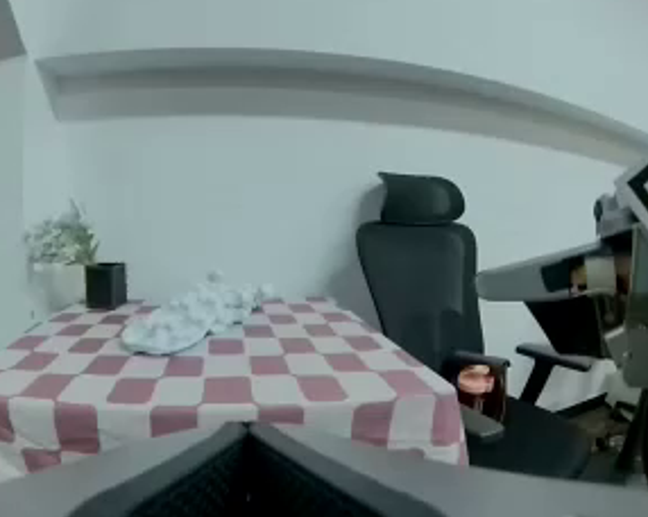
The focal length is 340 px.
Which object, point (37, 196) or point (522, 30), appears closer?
point (37, 196)

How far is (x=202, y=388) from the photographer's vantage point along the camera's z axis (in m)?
0.46

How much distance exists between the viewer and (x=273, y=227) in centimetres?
106.9

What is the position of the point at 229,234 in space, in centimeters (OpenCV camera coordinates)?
(-29.0, -7.5, 103.0)

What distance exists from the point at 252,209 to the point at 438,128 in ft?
2.41

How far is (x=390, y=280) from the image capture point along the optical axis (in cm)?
100.2

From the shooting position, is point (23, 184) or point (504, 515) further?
point (23, 184)

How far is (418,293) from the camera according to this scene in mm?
1049

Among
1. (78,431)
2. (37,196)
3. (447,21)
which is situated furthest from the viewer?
(447,21)

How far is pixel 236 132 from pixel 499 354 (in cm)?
135.3

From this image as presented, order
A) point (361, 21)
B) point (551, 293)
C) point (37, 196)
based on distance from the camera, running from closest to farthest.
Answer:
point (551, 293)
point (37, 196)
point (361, 21)

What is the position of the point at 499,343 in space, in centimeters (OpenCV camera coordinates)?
(74.4, 35.0, 140.3)

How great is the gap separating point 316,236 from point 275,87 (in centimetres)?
50.4

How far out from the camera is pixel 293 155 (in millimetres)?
1063

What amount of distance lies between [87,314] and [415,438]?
0.80 m

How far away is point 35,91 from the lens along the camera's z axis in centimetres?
67.9

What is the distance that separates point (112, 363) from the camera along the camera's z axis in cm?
49.4

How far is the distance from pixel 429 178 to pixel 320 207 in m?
0.38

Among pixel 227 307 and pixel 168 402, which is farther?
pixel 227 307

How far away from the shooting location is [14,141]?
640 mm

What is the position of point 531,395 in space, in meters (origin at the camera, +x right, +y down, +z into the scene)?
(0.693, 0.439, 1.049)

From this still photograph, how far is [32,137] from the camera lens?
0.69 metres

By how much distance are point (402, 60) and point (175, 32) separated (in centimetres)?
66.9
